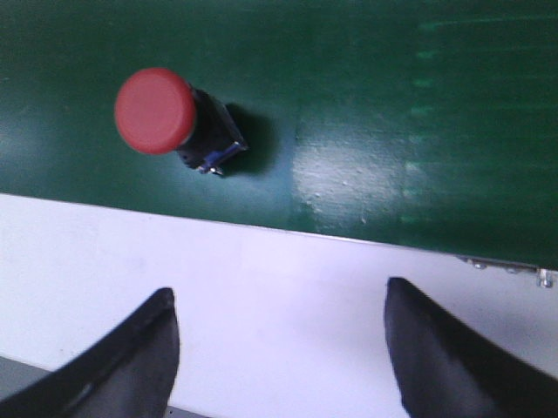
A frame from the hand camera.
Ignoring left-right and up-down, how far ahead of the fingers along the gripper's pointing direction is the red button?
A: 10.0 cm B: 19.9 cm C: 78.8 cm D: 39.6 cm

A: 10.0 cm

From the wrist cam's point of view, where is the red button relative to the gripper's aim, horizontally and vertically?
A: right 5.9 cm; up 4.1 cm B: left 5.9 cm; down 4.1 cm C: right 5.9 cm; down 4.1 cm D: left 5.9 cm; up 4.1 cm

D: left 5.9 cm; up 4.1 cm

